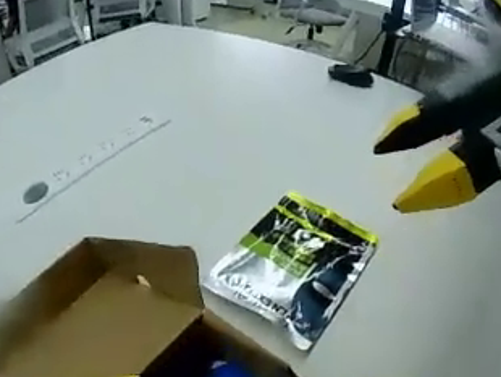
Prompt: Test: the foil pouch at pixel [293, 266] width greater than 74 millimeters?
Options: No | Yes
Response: Yes

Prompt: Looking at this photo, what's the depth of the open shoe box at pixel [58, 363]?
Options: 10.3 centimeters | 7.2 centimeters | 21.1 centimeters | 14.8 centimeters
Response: 21.1 centimeters

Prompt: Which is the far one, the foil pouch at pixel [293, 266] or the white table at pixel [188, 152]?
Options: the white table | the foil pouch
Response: the white table

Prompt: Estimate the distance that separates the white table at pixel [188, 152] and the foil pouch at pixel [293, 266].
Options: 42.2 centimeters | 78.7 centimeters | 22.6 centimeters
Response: 22.6 centimeters

